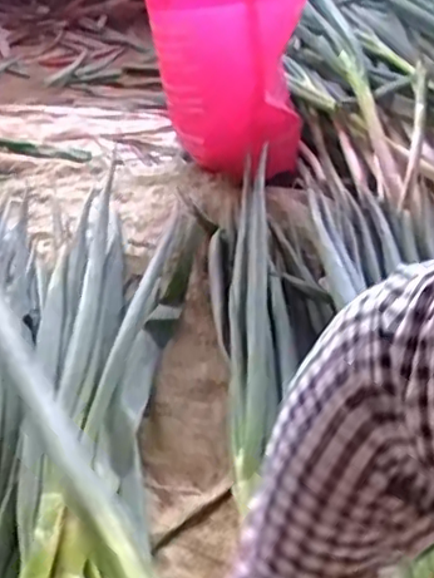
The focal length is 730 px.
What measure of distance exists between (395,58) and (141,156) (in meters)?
0.480

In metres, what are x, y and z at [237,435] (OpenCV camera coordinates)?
(0.023, 0.157, 0.793)

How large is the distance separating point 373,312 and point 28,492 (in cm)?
46.6

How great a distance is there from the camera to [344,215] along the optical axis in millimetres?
995

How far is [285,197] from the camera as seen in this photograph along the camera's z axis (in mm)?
1095

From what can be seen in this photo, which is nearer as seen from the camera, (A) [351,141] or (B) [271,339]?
(B) [271,339]

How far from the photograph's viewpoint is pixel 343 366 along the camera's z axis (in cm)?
36.2

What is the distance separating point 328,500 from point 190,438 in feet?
1.482

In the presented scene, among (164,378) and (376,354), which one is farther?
(164,378)

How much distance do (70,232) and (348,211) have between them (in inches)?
15.40

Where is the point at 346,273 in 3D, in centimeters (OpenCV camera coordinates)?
(15.7, -1.8, 87.8)

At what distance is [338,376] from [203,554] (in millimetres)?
431

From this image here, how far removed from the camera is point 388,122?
45.21 inches

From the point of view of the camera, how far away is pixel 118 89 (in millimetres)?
1455

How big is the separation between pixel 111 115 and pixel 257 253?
22.11 inches

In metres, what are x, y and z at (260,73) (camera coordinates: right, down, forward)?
(0.064, -0.318, 1.063)

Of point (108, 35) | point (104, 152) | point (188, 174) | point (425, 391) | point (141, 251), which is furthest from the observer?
point (108, 35)

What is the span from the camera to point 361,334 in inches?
14.07

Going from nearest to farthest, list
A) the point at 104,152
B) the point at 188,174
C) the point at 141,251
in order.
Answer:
the point at 141,251 → the point at 188,174 → the point at 104,152

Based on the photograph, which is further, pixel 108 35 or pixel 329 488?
pixel 108 35

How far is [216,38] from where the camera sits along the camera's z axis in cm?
101.9

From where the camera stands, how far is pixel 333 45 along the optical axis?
1281 mm

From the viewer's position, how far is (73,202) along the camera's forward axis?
3.678 feet
